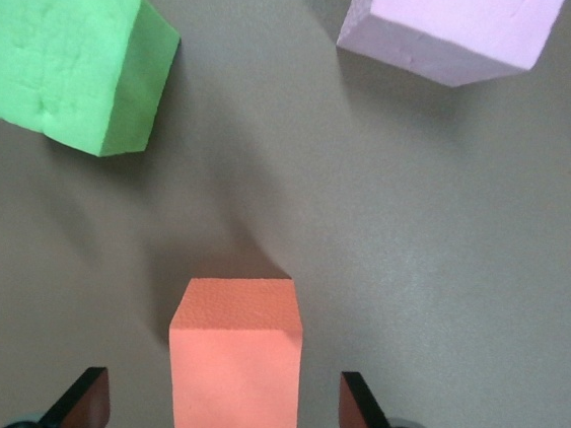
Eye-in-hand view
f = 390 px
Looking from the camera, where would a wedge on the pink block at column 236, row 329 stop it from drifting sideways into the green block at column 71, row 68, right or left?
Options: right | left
left

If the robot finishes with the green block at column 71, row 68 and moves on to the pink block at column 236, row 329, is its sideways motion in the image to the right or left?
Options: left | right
right

